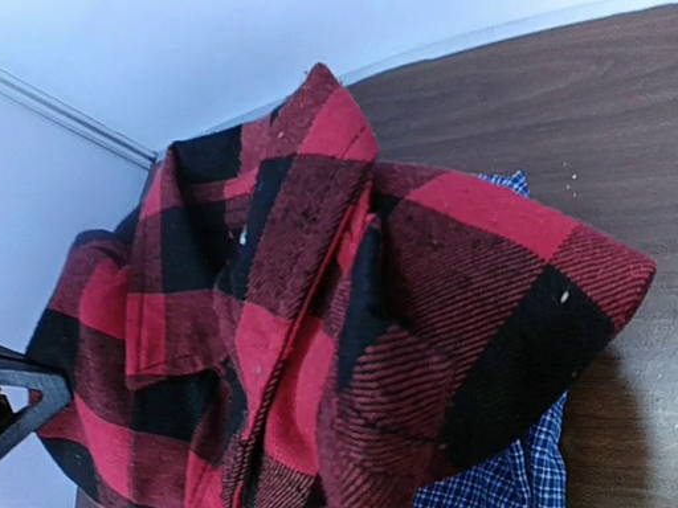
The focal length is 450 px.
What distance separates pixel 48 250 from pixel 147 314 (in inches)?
22.15

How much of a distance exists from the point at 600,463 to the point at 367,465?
0.20 meters

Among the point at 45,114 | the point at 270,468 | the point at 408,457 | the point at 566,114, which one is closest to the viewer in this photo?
the point at 408,457

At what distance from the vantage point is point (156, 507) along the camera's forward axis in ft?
0.57

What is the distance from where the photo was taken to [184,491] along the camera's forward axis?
0.17m

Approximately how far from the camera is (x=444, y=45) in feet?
1.23

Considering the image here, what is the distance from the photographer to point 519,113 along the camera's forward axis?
0.30m

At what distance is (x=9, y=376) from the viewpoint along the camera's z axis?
17.2 cm

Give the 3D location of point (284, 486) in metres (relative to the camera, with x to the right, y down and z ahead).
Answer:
(-0.013, 0.054, 0.094)

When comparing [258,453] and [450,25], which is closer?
[258,453]

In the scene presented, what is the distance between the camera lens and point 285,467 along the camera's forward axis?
3.79 inches

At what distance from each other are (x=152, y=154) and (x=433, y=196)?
2.441ft

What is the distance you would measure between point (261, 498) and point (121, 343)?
121mm

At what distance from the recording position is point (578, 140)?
0.27 metres

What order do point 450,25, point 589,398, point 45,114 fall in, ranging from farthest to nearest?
point 45,114
point 450,25
point 589,398

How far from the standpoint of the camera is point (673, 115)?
22.4cm

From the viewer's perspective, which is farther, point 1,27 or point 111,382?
point 1,27

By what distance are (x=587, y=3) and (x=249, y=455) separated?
390 millimetres

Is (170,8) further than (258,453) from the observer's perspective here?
Yes

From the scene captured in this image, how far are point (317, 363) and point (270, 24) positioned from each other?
1.332 feet

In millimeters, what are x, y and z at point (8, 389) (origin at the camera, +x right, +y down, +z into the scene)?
(-465, 191, 493)

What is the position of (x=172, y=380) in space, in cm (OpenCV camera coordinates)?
(-7.2, 5.5, 18.2)

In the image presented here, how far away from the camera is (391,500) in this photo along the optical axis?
0.226 ft
